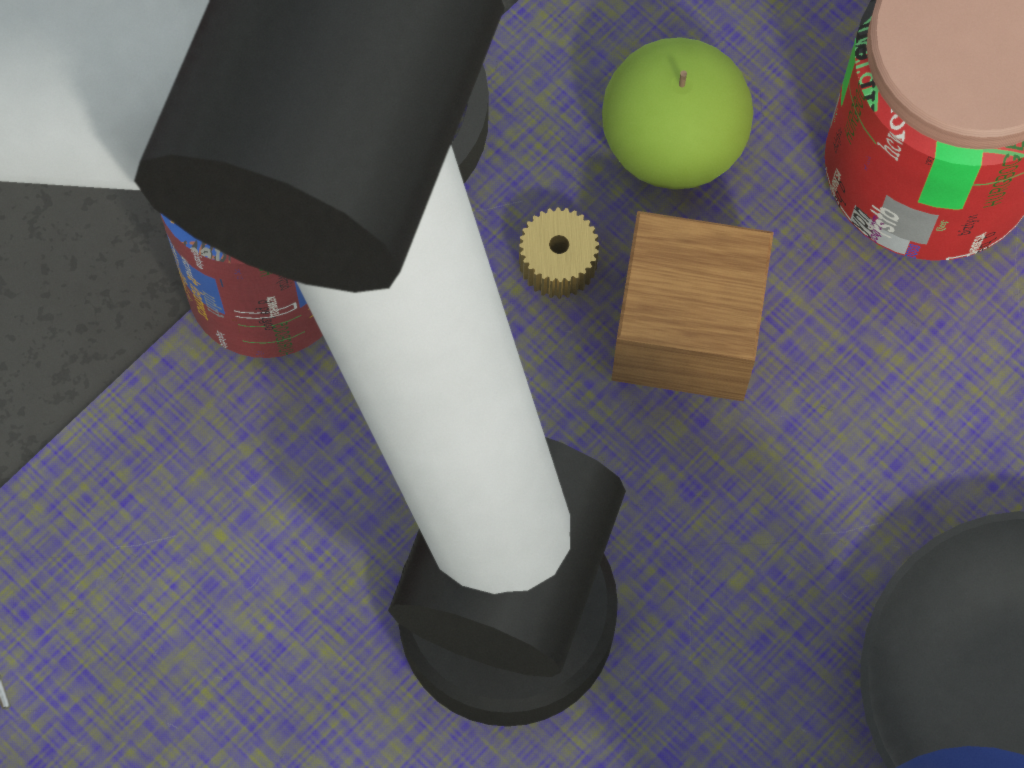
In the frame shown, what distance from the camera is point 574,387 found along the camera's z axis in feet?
3.49

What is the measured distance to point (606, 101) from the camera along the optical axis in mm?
1062

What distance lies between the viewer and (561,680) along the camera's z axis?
99.0cm

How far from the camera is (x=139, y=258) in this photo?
1081 mm

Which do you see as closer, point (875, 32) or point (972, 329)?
point (875, 32)

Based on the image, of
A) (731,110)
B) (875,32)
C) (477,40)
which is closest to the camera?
(477,40)

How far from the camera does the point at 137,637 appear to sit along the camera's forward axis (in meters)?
1.03

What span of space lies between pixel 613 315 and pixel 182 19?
1.610ft

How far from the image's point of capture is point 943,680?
1.02 metres

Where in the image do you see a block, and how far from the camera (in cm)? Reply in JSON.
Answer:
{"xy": [692, 306], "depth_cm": 101.7}

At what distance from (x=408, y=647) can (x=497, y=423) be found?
0.837 ft

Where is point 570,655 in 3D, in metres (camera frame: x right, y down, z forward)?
(0.022, 0.101, 0.993)

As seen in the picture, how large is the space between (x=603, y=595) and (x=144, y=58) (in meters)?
0.45

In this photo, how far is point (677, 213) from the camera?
3.565 ft

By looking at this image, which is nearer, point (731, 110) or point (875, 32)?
point (875, 32)

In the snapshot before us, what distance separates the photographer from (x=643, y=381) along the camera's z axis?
1.06 meters

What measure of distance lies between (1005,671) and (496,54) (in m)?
0.33

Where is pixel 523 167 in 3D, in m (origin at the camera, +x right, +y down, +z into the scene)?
(0.005, -0.089, 1.093)
